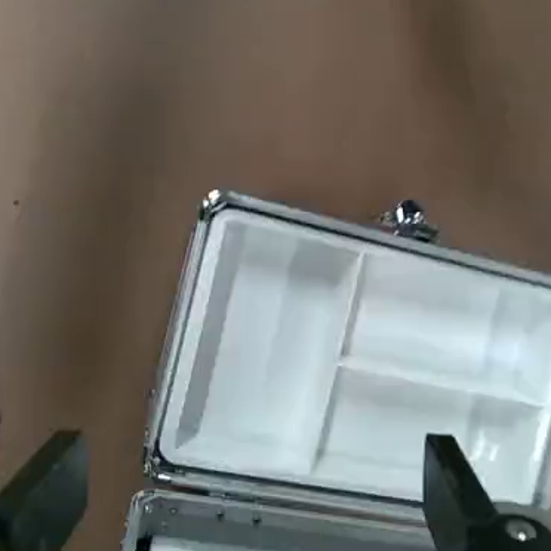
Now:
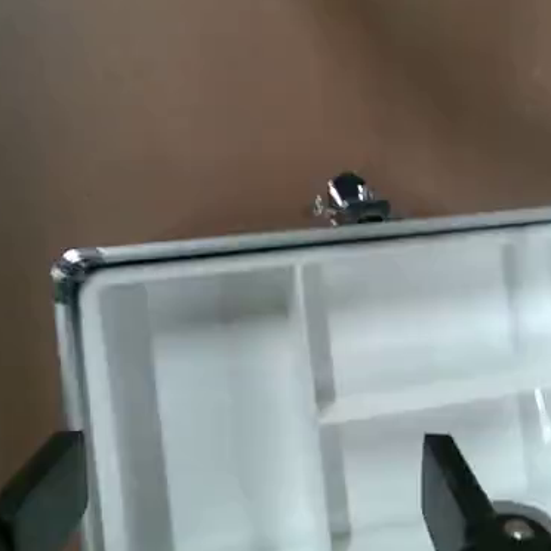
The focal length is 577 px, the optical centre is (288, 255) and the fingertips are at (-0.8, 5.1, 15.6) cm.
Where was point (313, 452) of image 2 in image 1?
[323, 388]
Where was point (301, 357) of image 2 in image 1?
[338, 319]
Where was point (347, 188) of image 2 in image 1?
[408, 211]
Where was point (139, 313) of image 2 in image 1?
[239, 245]
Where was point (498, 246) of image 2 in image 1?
[499, 289]
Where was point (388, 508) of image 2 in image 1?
[356, 445]
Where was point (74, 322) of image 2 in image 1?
[205, 237]
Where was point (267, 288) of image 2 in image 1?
[328, 260]
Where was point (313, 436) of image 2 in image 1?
[329, 376]
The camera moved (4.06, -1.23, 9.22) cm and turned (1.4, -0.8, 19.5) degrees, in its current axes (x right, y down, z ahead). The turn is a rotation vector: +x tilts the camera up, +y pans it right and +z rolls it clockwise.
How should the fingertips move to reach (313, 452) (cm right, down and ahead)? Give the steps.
Same point in image 1: (323, 388)
Lens distortion: small
With the camera's turn undone = (323, 388) rotated by (-1.4, 0.8, -19.5) degrees = (376, 382)
Shift in y = 382 - 452 = -70 px
Pixels from centre = 382 - 255 = 127 px
Depth = (focal length * move down - pixels from centre * move ahead) / shift = (577 * (-1.23) - 127 * 9.22) / (-70) = (-709.71 - 1170.94) / (-70) = -1880.65 / (-70) = 26.9 cm
Right of the camera = (x - centre x) * depth / focal length = (313 - 288) * 26.9 / 577 = 1.2 cm
Down from the camera = (y - centre y) * depth / focal length = (452 - 255) * 26.9 / 577 = 9.2 cm
Offset = (right, down, depth) - fingertips = (1.2, 9.2, 26.9) - (-0.8, 5.1, 15.6) = (2.0, 4.1, 11.3) cm
Between the fingers? no
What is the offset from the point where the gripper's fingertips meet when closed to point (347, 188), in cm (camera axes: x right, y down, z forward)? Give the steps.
Same point in image 1: (408, 211)
Lens distortion: small
With the camera's turn undone = (408, 211) rotated by (-1.4, 0.8, -19.5) degrees = (397, 186)
Shift in x = 397 - 347 = 50 px
Pixels from centre = 397 - 288 = 109 px
Depth = (focal length * move right - pixels from centre * move ahead) / shift = (577 * 4.06 - 109 * 9.22) / 50 = (2342.62 - 1004.98) / 50 = 1337.64 / 50 = 26.8 cm
Right of the camera = (x - centre x) * depth / focal length = (347 - 288) * 26.8 / 577 = 2.7 cm
Down from the camera = (y - centre y) * depth / focal length = (188 - 255) * 26.8 / 577 = -3.1 cm
Offset = (right, down, depth) - fingertips = (2.7, -3.1, 26.8) - (-0.8, 5.1, 15.6) = (3.5, -8.2, 11.2) cm
Between the fingers? no
